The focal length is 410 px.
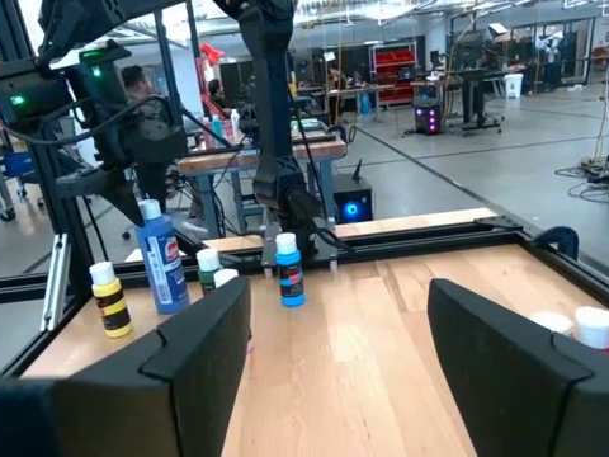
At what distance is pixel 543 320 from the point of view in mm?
318

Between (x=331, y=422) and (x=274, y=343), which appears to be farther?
(x=274, y=343)

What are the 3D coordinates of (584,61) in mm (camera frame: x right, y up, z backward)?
(3655, 2179, -5314)

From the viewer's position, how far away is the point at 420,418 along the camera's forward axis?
1.207ft

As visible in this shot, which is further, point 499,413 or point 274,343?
point 274,343

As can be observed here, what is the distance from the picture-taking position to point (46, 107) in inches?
17.69

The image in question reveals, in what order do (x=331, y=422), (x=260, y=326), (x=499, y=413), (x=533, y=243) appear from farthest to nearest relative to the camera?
1. (x=533, y=243)
2. (x=260, y=326)
3. (x=331, y=422)
4. (x=499, y=413)

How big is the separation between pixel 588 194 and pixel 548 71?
9.550 feet

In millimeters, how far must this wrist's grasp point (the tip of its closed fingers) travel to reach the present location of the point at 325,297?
488

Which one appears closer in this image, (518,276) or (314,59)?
(518,276)

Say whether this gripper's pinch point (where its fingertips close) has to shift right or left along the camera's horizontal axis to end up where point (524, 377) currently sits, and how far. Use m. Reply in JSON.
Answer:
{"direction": "right", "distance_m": 0.026}

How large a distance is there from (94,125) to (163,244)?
0.17 metres

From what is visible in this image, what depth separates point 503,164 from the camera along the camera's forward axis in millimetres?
4396

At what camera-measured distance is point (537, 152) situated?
4680 millimetres

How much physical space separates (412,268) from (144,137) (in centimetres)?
42.8

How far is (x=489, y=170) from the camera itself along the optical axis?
4.24 metres

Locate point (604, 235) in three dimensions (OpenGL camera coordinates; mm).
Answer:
(1896, -44, -2581)

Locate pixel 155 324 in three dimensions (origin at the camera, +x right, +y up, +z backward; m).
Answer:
(-0.208, -0.133, -0.573)

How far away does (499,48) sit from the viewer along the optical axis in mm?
5318

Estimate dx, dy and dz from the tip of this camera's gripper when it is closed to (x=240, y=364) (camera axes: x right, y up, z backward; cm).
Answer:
(-2.5, -1.4, 1.5)

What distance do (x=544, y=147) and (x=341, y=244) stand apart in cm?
514.5

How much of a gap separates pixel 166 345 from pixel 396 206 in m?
3.50

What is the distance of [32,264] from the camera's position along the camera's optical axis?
3101mm

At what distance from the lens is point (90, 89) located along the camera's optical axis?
0.47 metres

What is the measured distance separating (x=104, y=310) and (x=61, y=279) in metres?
0.14

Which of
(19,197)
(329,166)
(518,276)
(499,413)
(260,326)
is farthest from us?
(19,197)

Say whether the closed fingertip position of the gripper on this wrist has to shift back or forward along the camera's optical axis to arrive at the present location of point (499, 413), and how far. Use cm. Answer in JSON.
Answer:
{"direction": "back", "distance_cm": 3.4}
